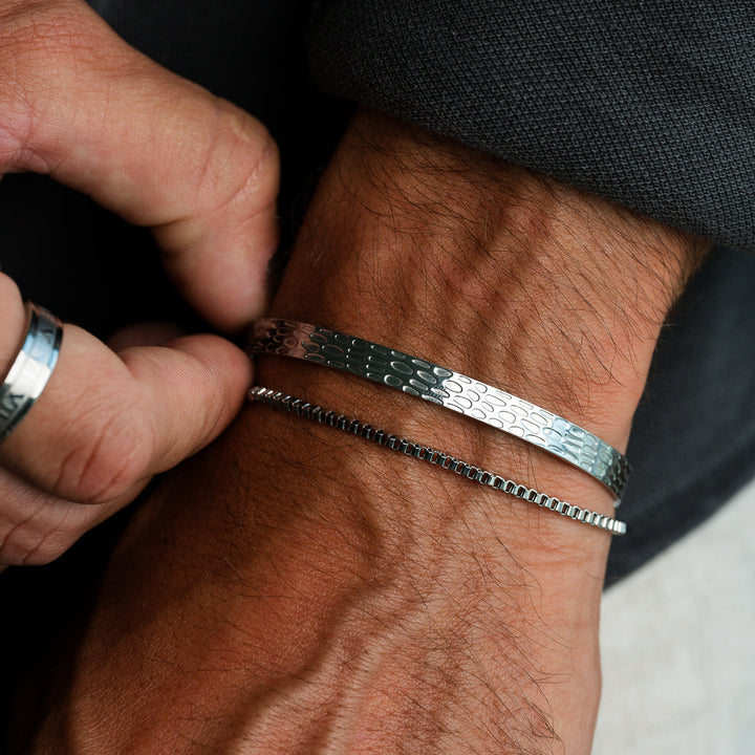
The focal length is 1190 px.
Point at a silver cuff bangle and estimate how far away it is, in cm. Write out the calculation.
Location: (446, 393)
Edge pixels: (257, 321), (628, 466)
Size in pixels = sqrt((628 - 257)^2 + (466 - 321)^2) = 398 px
True size: about 6.2 cm
Depth = focal length * true size / size in pixels = 1190 * 6.2 / 398 = 18.5 cm
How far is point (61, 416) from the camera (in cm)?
16.8
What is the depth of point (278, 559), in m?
0.187
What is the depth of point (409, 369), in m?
0.185
